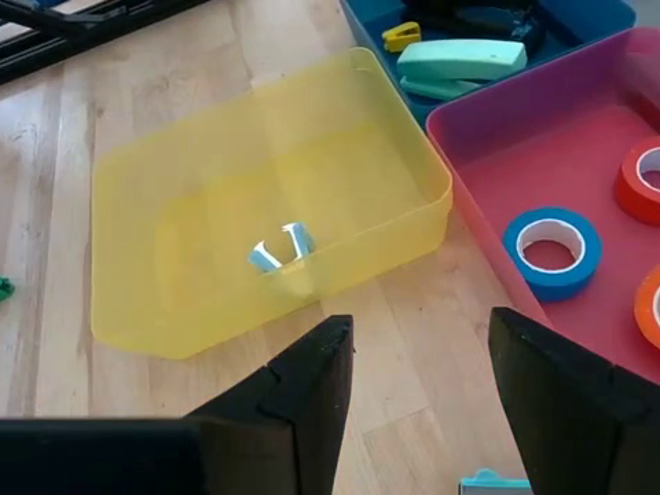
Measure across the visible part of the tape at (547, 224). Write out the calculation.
Actual span ≈ 6.2 cm
Opposite edges: (533, 210), (580, 289)
Span in pixels = √((580 - 533)² + (289 - 210)²) = 92 px
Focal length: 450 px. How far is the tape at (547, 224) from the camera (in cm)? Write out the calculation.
Depth = focal length · actual span / span in pixels = 450 · 6.2 / 92 = 30.3 cm
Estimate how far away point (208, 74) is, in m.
0.52
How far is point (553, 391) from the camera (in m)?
0.07
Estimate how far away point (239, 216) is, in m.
0.40
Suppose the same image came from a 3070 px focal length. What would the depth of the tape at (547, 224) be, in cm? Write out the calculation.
Depth = focal length · actual span / span in pixels = 3070 · 6.2 / 92 = 206.9 cm
